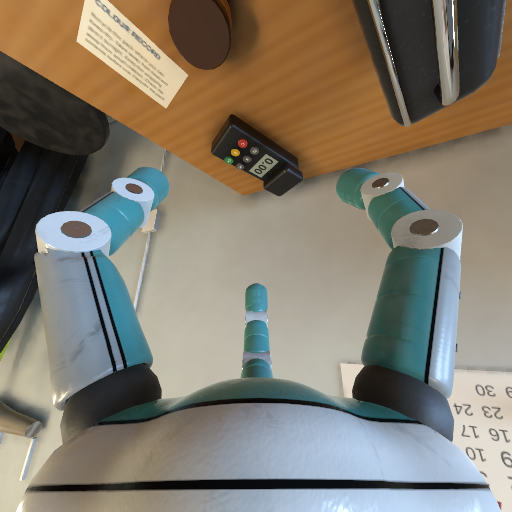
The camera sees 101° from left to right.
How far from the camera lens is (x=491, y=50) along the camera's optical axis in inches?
7.06

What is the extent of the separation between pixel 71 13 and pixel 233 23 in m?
0.204

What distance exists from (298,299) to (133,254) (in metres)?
0.611

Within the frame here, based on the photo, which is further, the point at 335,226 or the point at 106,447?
the point at 335,226

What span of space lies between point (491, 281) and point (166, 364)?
0.704 meters

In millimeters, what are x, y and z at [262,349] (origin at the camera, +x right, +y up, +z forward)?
(4, -61, 137)

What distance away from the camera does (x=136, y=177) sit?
3.81 inches

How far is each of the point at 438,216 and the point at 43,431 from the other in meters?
1.075

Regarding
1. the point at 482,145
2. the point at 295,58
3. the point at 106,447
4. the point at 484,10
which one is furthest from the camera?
the point at 482,145

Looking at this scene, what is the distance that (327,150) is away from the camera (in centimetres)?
46.3

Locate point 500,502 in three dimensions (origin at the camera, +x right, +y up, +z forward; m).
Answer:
(0.323, -0.326, 0.279)

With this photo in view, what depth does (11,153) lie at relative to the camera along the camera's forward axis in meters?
0.937

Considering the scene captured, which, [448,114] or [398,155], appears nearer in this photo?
[448,114]

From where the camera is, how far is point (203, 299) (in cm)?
57.3

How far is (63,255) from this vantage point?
0.058 meters

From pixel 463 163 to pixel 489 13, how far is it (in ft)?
1.201

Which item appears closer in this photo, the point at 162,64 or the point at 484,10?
the point at 484,10

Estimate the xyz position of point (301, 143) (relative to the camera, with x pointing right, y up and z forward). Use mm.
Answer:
(96, 238, 446)

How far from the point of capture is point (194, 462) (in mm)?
24

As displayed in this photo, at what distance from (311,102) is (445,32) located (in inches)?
10.14

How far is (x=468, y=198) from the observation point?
40.5cm

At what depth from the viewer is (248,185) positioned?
573mm

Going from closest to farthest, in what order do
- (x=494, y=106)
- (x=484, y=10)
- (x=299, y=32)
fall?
(x=484, y=10)
(x=299, y=32)
(x=494, y=106)
